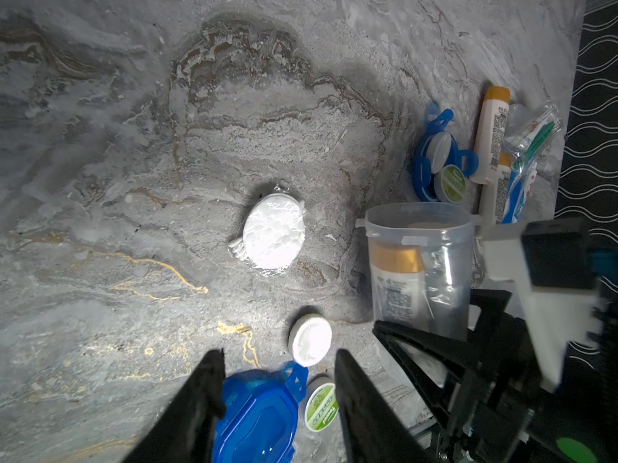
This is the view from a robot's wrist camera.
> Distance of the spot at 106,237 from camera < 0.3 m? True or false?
True
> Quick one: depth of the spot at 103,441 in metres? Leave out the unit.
0.166
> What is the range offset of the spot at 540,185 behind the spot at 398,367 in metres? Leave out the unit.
0.293
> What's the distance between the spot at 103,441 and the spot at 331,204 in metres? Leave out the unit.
0.242
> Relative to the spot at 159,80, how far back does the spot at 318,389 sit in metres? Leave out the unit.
0.108
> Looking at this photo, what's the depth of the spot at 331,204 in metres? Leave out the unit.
0.254
